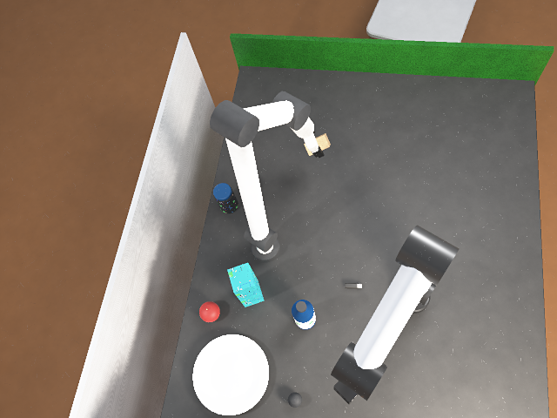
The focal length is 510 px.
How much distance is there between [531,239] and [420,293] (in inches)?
35.27

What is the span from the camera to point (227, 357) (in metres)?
1.61

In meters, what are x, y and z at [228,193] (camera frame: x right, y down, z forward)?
(-0.166, -0.051, 1.703)

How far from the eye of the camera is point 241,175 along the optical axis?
4.087ft

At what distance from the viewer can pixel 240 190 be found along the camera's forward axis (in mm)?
1328

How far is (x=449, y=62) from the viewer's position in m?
1.86

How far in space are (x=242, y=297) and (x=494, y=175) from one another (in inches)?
37.48

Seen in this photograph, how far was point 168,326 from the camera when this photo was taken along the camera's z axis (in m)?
2.09

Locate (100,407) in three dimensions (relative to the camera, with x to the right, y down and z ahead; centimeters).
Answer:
(-54.9, 61.3, 157.9)

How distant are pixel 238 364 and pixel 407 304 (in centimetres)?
80.2

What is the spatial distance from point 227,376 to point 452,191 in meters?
0.96

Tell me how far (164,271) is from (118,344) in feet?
1.29

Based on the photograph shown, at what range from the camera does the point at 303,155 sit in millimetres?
1870

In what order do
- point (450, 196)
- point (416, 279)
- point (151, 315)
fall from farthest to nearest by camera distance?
1. point (151, 315)
2. point (450, 196)
3. point (416, 279)

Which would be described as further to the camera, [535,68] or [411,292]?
[535,68]

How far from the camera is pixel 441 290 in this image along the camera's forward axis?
1617mm

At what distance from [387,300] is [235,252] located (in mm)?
861

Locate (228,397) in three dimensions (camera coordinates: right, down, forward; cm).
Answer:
(-15.2, 57.4, 155.9)

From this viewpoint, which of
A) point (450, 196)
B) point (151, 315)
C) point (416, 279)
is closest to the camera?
point (416, 279)

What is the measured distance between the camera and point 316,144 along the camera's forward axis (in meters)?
1.45

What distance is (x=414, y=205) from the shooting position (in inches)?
68.61

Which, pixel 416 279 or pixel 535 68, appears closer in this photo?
pixel 416 279

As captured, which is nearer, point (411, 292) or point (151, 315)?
point (411, 292)
